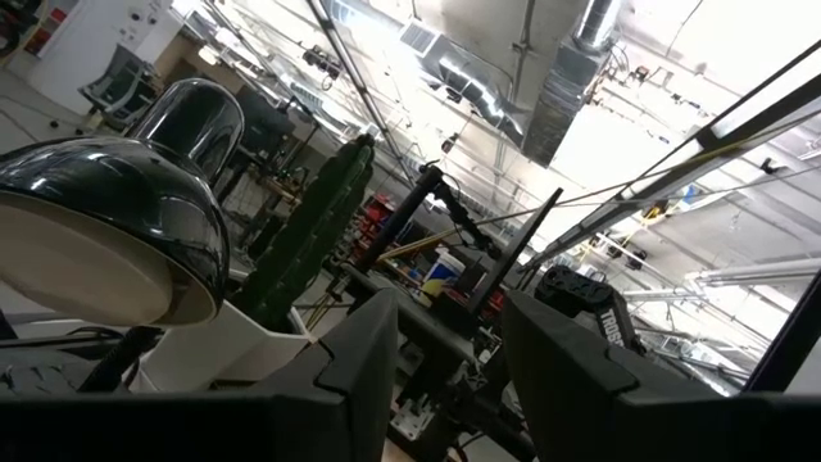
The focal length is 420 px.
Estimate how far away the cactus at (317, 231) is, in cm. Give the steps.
Real size: about 5.9 cm
Opposite edges: (291, 214), (334, 243)
Size in the image = sqrt((334 - 291)^2 + (243 - 214)^2) = 52 px
Distance from the camera = focal length * real size / size in the image = 420 * 5.9 / 52 = 47.7 cm
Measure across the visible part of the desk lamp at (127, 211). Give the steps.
Real size: about 11.3 cm
Opposite edges: (96, 137), (175, 326)
Size in the image = sqrt((175 - 96)^2 + (326 - 137)^2) = 205 px
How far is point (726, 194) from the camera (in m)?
3.32
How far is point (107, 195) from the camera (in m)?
0.18
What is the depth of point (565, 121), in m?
3.28
